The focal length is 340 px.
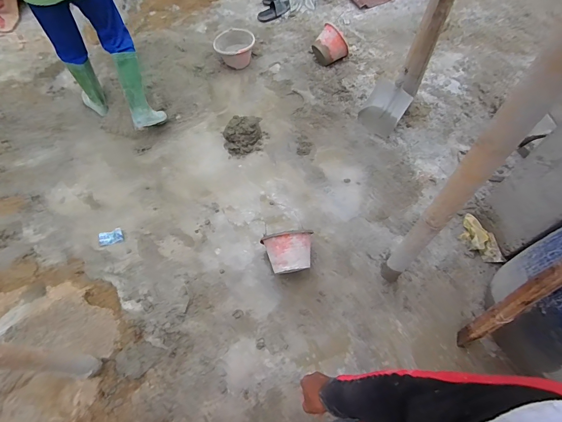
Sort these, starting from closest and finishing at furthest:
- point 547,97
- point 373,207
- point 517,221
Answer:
1. point 547,97
2. point 517,221
3. point 373,207

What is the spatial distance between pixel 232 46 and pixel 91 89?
80.4 centimetres

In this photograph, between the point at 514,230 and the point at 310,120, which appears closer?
the point at 514,230

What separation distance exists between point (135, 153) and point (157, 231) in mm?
476

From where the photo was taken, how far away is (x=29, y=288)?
1391 mm

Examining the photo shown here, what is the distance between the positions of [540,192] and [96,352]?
5.737 feet

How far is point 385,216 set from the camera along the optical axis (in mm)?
1586

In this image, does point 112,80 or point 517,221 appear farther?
point 112,80

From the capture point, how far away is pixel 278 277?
1.47 m

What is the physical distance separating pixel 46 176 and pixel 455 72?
7.644 ft

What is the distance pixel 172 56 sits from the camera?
6.635 ft

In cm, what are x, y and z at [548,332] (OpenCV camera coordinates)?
(84.9, 38.5, 106.4)

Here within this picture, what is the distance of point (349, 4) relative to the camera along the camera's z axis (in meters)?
2.26

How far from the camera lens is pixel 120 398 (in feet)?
4.01

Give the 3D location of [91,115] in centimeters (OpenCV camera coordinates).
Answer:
(-106.8, -53.6, 189.0)

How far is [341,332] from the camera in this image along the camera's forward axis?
1.35 meters

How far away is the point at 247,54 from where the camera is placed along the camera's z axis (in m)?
2.00

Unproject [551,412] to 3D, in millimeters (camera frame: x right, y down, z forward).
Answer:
(163, 121, 202)

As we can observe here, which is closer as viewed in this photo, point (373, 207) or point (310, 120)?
point (373, 207)

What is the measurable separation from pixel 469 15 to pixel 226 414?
264.5cm

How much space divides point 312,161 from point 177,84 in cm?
87.8

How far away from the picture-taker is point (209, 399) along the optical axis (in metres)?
1.24

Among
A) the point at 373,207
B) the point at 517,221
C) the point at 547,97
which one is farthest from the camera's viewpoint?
the point at 373,207
